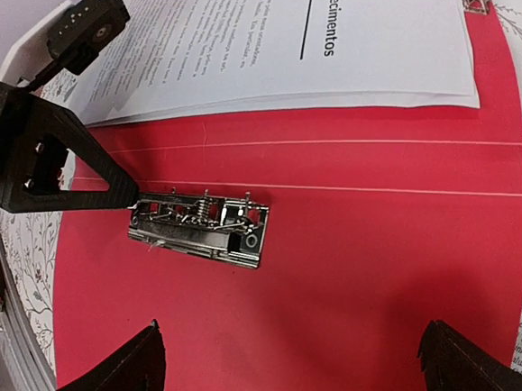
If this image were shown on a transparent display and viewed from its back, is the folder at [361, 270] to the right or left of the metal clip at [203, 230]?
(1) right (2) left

(2) left

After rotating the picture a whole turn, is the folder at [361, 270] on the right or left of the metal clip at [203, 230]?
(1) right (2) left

(1) right

